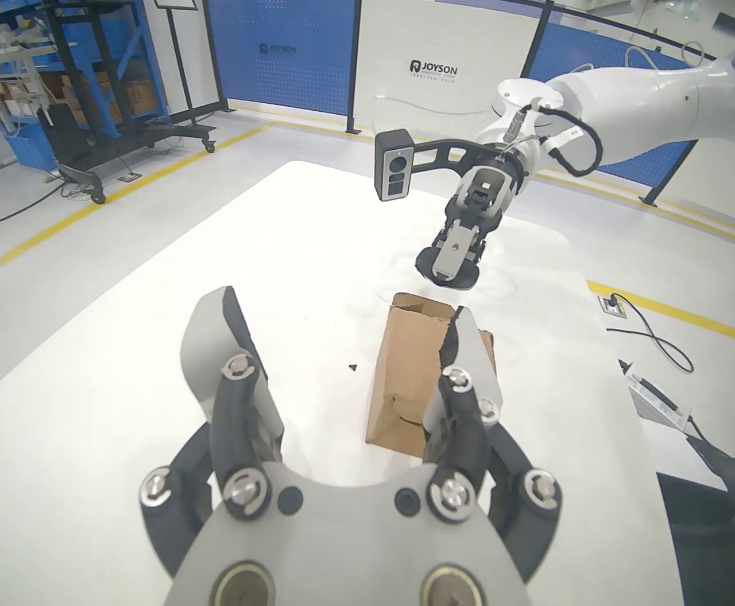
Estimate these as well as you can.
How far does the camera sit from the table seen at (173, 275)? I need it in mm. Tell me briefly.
Estimated at 328 mm.

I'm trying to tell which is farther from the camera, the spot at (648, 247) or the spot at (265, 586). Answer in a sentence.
It would be the spot at (648, 247).

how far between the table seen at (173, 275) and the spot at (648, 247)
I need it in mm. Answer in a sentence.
That's roughly 2780 mm.

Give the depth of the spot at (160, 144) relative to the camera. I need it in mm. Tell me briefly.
Roughly 2202 mm from the viewpoint.

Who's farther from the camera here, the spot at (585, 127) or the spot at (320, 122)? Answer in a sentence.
The spot at (320, 122) is more distant.

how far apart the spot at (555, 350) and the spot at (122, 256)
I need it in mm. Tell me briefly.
Estimated: 1623 mm.

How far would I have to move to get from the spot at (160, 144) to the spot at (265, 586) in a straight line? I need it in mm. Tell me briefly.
About 3031 mm apart.

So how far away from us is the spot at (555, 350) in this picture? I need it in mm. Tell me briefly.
Roughly 321 mm.

